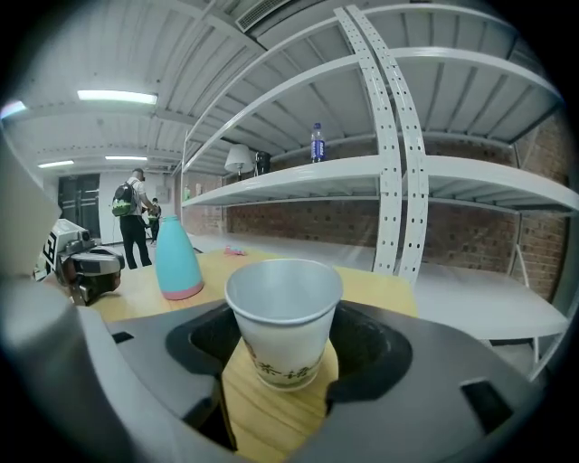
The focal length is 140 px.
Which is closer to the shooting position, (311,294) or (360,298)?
(311,294)

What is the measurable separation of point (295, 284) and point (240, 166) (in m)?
1.059

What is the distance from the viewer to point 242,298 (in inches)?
3.39

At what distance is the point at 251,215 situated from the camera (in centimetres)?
161.2

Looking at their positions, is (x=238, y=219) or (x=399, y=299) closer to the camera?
(x=399, y=299)

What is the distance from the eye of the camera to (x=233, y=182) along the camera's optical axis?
176.7 centimetres

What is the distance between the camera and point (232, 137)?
32.80 inches

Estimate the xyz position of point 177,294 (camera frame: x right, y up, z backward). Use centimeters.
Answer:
(-18.2, -10.2, -18.2)

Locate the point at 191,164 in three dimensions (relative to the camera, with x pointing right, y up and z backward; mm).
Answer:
(-983, 717, -1155)

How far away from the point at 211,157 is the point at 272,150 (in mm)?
596

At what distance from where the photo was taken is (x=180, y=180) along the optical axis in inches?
149.09

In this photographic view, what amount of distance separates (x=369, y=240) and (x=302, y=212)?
59.0 cm

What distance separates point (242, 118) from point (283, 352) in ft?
2.989

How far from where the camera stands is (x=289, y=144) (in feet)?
3.270

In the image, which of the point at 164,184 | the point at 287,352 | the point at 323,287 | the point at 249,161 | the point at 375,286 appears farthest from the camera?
the point at 164,184

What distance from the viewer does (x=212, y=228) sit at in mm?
2328

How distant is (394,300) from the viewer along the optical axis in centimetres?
18.6

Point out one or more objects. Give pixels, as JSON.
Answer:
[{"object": "person", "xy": [136, 226]}, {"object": "cup", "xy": [283, 321]}]
